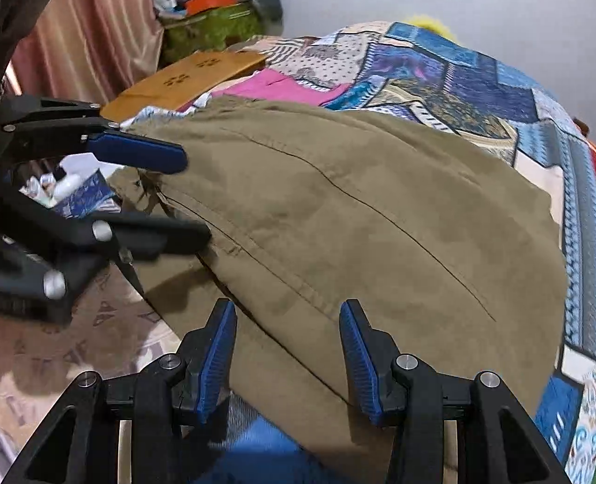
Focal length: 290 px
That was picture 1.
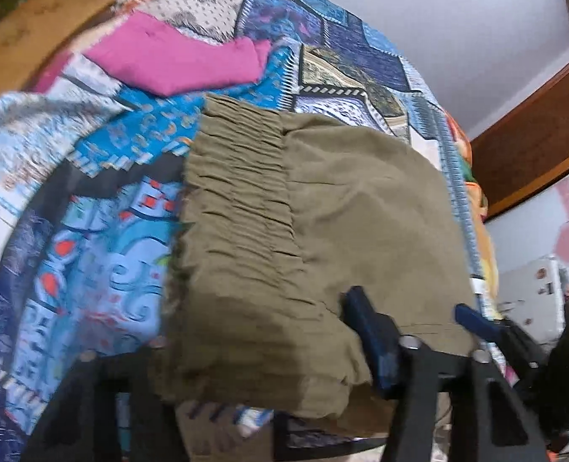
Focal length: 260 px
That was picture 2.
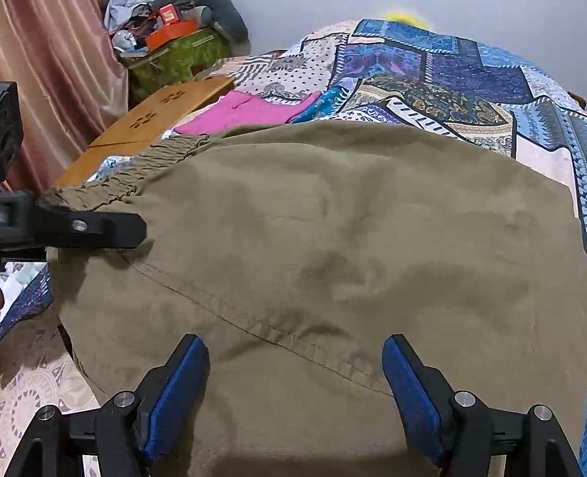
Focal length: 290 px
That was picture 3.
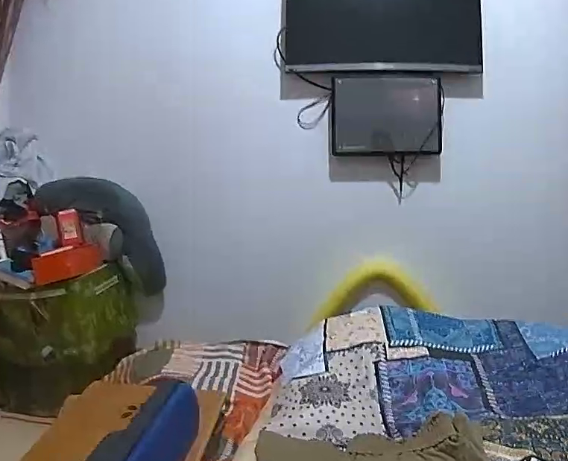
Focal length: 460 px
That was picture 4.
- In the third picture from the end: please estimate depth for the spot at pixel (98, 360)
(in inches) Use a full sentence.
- The z-distance from the camera to the spot at pixel (98, 360) is 2.5 inches.
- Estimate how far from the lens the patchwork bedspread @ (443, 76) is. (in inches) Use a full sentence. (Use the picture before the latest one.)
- The patchwork bedspread @ (443, 76) is at a depth of 18.3 inches.
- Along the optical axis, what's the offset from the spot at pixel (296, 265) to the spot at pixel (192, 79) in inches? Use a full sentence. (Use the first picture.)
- Along the optical axis, the spot at pixel (192, 79) is offset behind the spot at pixel (296, 265) by 20.6 inches.
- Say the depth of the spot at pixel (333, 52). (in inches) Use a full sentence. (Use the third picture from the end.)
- The z-distance from the camera to the spot at pixel (333, 52) is 13.1 inches.
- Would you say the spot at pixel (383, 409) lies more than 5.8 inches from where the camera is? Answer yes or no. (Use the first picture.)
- No
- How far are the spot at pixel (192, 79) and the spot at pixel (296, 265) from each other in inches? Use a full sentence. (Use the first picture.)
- A string stretched from the spot at pixel (192, 79) to the spot at pixel (296, 265) would measure 29.4 inches.
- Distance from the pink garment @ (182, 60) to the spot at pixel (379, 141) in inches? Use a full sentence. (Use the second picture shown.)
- The estimated distance from the pink garment @ (182, 60) to the spot at pixel (379, 141) is 10.8 inches.
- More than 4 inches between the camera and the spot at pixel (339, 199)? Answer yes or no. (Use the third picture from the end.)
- Yes
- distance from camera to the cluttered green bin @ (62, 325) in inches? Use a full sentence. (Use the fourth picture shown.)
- From where the picture was taken, the cluttered green bin @ (62, 325) is about 56.1 inches away.
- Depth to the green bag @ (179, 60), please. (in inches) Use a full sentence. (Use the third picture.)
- The distance from the camera to the green bag @ (179, 60) is 48.0 inches.
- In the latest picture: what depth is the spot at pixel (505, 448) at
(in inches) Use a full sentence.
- From where the picture was taken, the spot at pixel (505, 448) is about 20.3 inches away.
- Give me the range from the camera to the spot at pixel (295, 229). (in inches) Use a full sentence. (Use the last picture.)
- Seen from the camera, the spot at pixel (295, 229) lies at a depth of 69.0 inches.
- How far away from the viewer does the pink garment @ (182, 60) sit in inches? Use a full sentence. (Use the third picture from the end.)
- The estimated depth of the pink garment @ (182, 60) from the camera is 10.7 inches.
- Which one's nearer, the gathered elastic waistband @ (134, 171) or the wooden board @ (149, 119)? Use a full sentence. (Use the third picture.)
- Depth-wise, of the gathered elastic waistband @ (134, 171) and the wooden board @ (149, 119), the nearer is the gathered elastic waistband.
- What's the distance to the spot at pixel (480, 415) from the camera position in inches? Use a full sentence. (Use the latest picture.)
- The estimated depth of the spot at pixel (480, 415) from the camera is 27.4 inches.
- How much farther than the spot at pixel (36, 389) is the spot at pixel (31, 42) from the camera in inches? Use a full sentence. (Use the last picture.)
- The depth gap between the spot at pixel (36, 389) and the farther spot at pixel (31, 42) is 11.7 inches.
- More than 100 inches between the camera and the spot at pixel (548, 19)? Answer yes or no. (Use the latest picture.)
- No
